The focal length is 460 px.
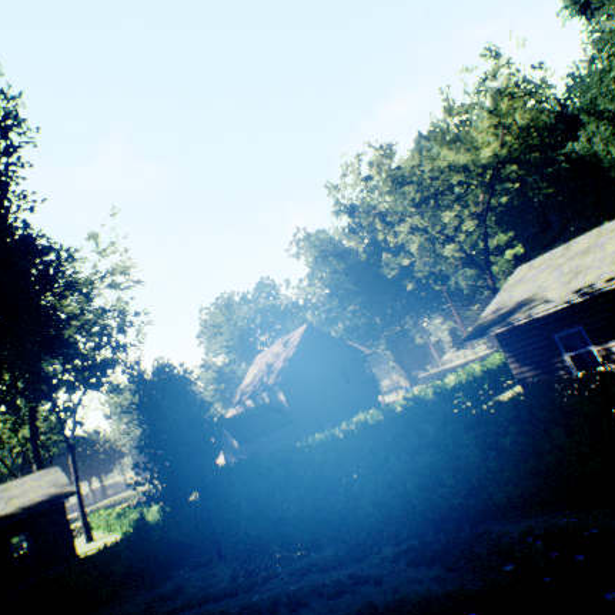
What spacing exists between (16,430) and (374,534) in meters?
35.6

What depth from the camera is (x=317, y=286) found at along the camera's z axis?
77825 millimetres

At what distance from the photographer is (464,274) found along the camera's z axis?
237 ft

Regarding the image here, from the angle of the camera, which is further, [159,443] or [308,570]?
[159,443]

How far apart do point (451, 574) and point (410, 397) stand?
92.7 feet

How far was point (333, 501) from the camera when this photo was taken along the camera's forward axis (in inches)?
501

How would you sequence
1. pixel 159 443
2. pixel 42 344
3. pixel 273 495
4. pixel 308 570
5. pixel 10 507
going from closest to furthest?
pixel 308 570
pixel 273 495
pixel 159 443
pixel 42 344
pixel 10 507

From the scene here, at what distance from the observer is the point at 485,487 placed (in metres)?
9.07

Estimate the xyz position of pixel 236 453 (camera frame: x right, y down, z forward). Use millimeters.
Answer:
(-6218, 12404, 38540)

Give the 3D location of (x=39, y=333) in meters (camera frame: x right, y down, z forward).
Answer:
(-13.01, 1.26, 21.02)

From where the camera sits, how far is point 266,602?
608 centimetres

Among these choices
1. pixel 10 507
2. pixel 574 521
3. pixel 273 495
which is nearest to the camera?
pixel 574 521

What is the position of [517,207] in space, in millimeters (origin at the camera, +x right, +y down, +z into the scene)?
(28365, -13660, 65174)

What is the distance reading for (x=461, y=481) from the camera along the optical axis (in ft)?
31.6

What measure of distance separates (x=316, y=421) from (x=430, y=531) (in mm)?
32850

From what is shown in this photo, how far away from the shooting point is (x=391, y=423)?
2944 cm

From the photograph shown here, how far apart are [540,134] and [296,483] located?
2401 inches

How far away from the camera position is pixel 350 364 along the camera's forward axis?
1801 inches

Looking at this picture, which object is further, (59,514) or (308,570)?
(59,514)

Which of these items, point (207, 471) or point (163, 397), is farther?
point (163, 397)

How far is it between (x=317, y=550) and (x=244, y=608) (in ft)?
33.0

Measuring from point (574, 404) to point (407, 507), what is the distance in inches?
189

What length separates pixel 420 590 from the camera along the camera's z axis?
4.20 m
